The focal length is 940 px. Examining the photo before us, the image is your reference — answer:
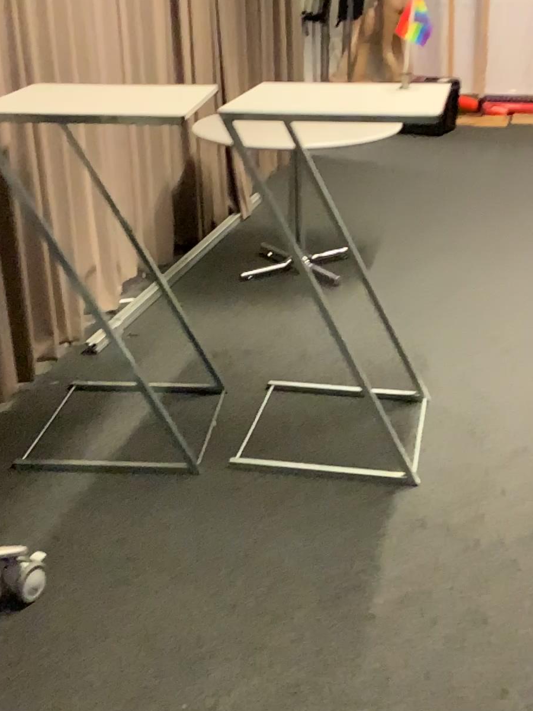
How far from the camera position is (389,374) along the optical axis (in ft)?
11.6

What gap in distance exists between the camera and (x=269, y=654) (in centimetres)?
217

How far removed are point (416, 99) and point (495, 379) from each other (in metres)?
1.37

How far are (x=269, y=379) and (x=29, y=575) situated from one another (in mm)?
1375

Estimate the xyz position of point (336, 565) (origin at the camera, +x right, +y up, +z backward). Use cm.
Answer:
(18, -55, -248)

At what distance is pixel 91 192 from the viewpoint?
388 centimetres

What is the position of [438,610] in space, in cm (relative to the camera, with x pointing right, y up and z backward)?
(42, -62, -229)

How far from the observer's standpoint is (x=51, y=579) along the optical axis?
8.03ft

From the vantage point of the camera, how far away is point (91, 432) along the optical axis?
316 cm

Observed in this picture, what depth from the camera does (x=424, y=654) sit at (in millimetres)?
2159

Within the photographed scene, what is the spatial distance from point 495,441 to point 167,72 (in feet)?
8.44

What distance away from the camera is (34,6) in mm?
3290

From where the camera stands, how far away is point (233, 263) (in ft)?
15.5

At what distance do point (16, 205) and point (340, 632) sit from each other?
6.18ft

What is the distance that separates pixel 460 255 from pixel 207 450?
7.53ft

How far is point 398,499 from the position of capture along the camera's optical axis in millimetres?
2763

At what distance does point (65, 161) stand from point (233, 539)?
1.75 meters

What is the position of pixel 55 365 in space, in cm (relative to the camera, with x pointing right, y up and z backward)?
(-81, -4, -365)
